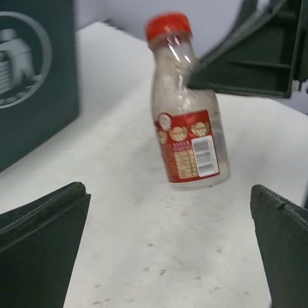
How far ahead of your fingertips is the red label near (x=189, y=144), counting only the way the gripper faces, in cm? 7.0 cm
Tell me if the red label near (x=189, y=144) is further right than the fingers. yes
